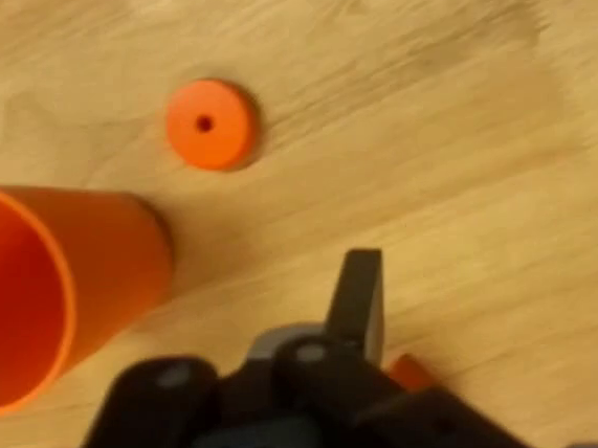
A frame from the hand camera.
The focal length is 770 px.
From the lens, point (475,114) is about 0.29 m away.
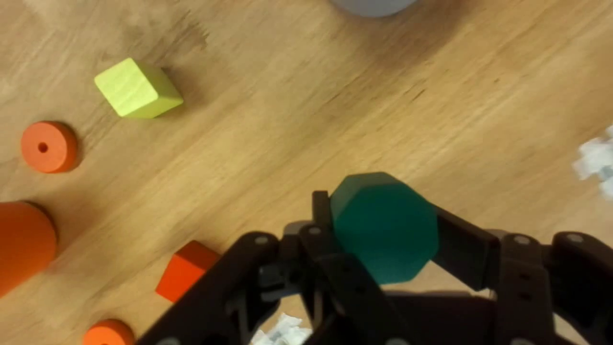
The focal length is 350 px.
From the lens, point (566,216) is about 0.23 m away.
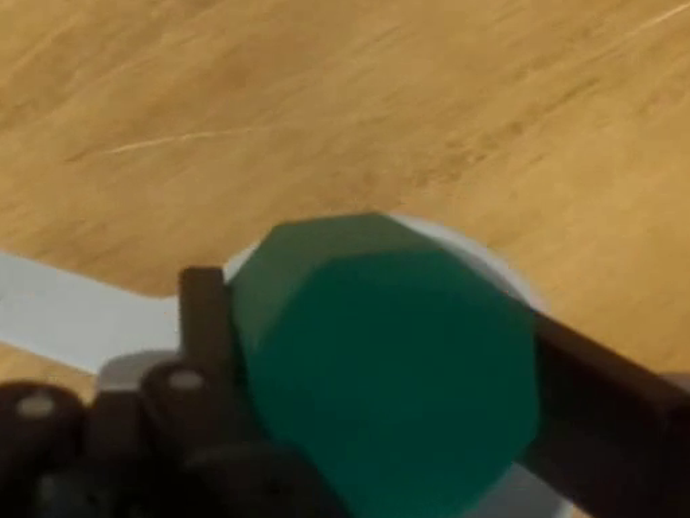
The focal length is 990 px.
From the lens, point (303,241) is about 0.16 m away.
